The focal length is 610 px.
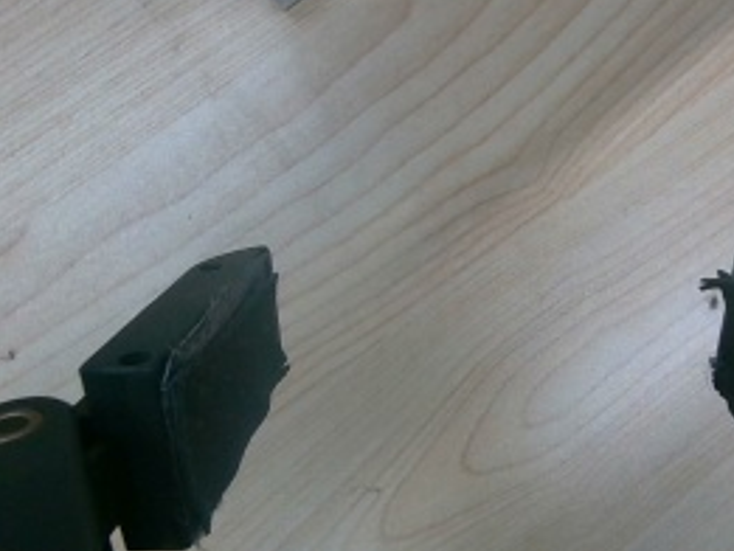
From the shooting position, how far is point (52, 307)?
0.601 feet

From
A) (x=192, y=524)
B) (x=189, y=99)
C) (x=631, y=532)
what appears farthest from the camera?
(x=189, y=99)

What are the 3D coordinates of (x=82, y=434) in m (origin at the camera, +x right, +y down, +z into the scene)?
(-0.033, 0.019, 0.076)

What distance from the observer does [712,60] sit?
0.178 meters

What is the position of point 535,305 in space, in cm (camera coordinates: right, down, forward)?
(4.9, 0.9, 17.3)

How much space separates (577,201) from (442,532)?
0.341 ft

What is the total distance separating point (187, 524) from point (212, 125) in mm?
133

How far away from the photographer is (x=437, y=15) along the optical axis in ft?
0.607

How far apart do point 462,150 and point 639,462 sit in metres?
0.105

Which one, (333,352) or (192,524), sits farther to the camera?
(333,352)

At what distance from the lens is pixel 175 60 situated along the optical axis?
189mm

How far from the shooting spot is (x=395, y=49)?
0.185 meters

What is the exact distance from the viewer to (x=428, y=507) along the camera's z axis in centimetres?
16.9

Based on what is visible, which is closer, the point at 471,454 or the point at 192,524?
the point at 192,524

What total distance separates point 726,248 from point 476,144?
82 millimetres

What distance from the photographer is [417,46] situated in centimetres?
18.4

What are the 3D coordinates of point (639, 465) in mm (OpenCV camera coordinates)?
(79, 55, 166)

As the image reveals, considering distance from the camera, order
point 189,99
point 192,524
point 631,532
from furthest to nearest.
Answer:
point 189,99 > point 631,532 > point 192,524

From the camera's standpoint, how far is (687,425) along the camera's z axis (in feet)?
0.545

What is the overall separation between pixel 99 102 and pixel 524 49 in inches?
4.90

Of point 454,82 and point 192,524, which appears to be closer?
point 192,524

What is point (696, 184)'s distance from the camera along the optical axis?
17.4 centimetres

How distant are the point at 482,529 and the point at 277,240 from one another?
101 millimetres
